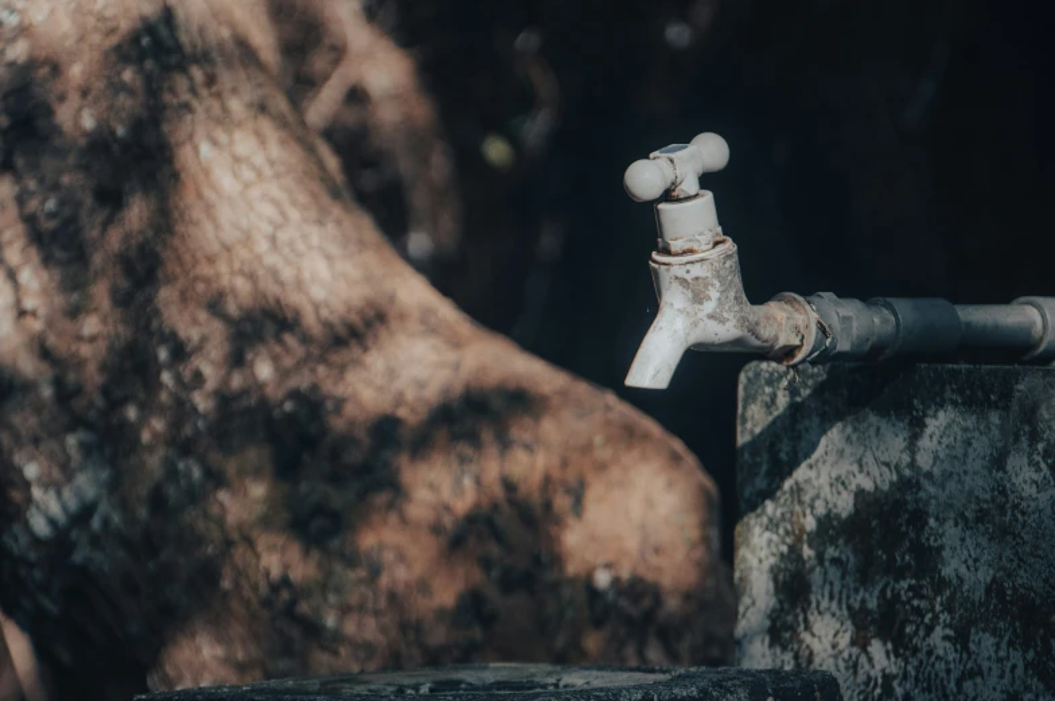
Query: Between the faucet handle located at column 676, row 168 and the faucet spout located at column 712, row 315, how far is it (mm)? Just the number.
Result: 68
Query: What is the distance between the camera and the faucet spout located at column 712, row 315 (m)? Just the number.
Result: 0.706
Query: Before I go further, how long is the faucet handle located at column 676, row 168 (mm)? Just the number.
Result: 49
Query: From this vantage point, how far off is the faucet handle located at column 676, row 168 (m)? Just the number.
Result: 0.691
